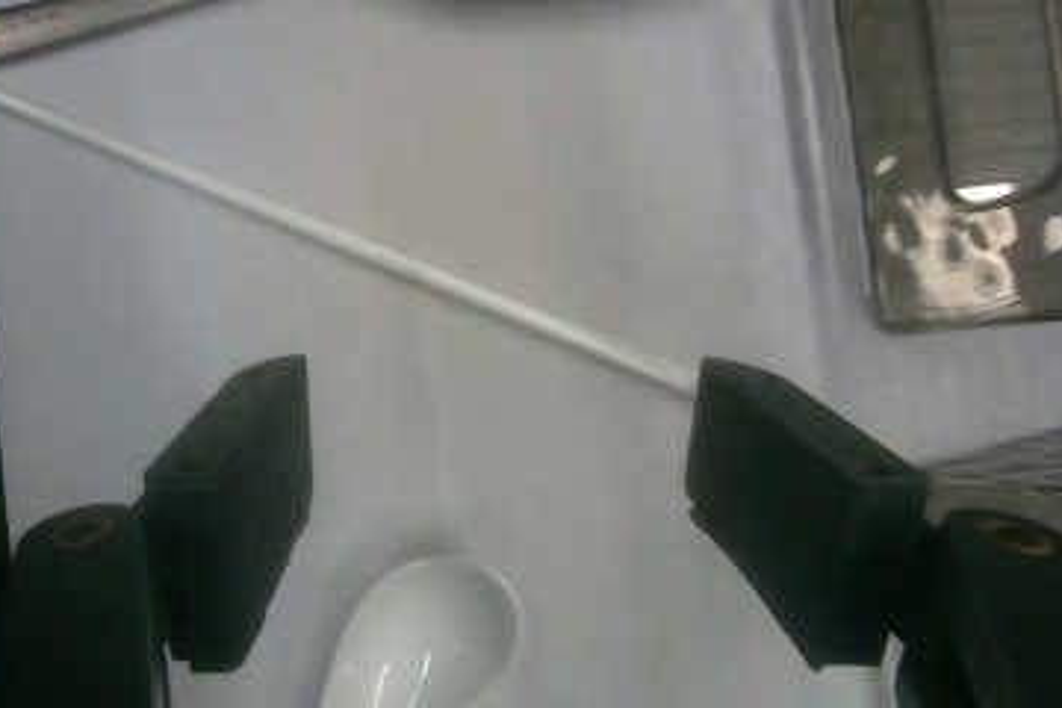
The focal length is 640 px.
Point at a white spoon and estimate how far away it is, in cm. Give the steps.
Location: (432, 635)
Endpoints: (346, 632), (520, 632)
Span in pixels = 520 - 346 = 174 px
Real span ≈ 4.7 cm
Depth = focal length · real span / span in pixels = 640 · 4.7 / 174 = 17.3 cm
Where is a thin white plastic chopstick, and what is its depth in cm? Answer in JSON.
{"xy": [662, 373], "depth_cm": 19.9}
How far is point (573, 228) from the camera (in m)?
0.195
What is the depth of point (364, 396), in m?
0.179
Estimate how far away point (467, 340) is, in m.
0.187
